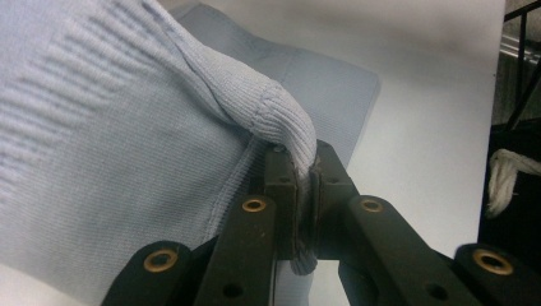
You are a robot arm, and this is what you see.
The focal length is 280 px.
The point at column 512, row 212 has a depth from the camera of 0.20 m.
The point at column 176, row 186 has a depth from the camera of 0.13 m.
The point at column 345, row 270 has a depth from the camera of 0.08 m.
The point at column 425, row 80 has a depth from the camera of 0.19 m.
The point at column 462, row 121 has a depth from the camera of 0.18 m.
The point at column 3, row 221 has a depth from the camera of 0.12 m.
